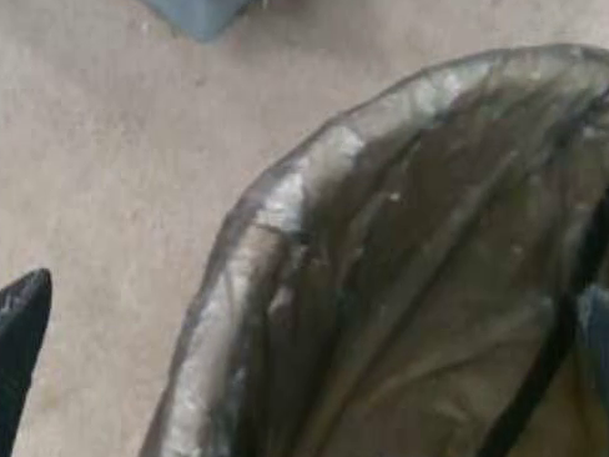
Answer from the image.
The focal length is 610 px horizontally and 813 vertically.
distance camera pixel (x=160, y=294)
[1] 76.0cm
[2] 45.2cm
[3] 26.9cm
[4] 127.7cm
[2] 45.2cm
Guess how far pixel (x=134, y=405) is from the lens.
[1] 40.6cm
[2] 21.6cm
[1] 40.6cm
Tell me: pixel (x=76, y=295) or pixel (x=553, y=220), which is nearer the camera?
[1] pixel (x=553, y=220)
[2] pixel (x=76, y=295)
[1] pixel (x=553, y=220)
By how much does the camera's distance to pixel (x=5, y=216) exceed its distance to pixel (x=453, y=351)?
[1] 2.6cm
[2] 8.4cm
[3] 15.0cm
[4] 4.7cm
[3] 15.0cm
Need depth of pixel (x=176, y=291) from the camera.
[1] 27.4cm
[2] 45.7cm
[2] 45.7cm
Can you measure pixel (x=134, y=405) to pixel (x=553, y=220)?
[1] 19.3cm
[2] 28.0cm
[2] 28.0cm
